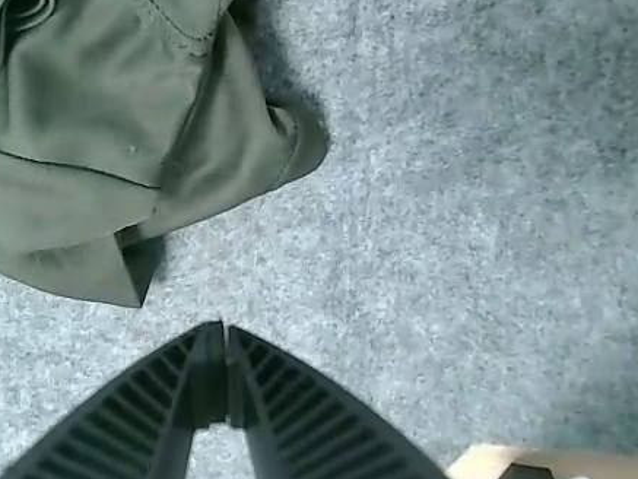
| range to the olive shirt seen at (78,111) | 20.0 centimetres |
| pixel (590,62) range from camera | 22.4 centimetres |
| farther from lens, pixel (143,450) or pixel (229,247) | pixel (229,247) |
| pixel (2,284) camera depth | 26.9 centimetres |
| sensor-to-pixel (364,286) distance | 24.6 centimetres |
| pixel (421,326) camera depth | 24.4 centimetres |
